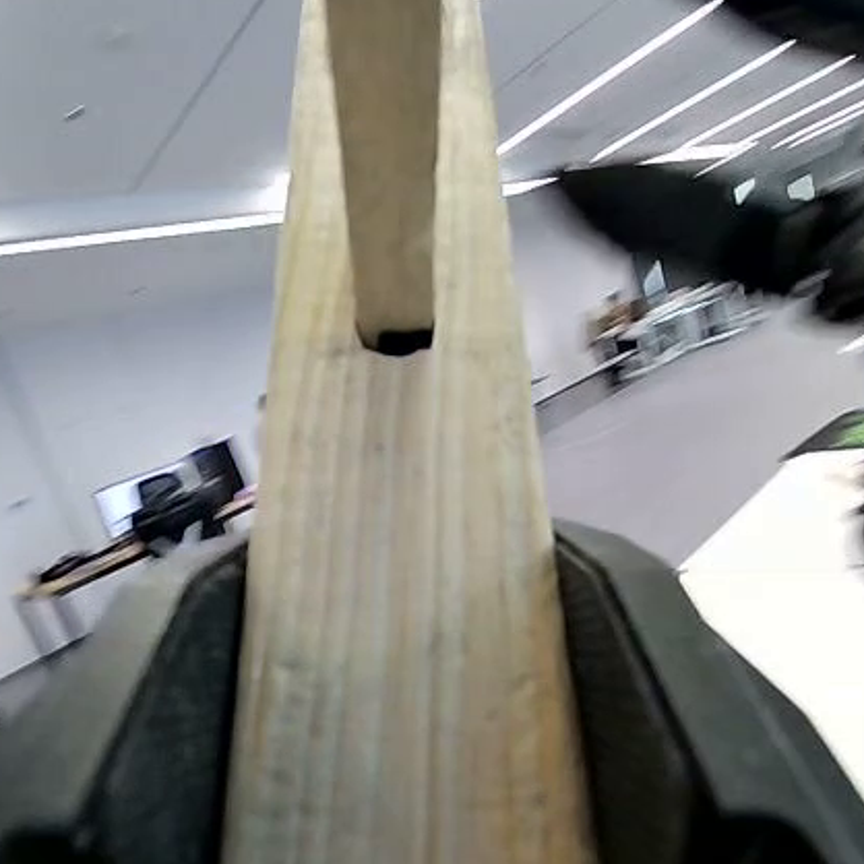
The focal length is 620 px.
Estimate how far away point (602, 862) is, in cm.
6.7
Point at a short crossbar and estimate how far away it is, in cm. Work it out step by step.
Position in the image: (385, 156)
Opposite edges: (344, 171), (435, 171)
Apparent span = 435 - 344 = 91 px
True span ≈ 1.1 cm
Depth = focal length × true span / apparent span = 620 × 1.1 / 91 = 7.5 cm
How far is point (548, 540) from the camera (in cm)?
8.3
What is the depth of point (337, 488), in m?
0.09
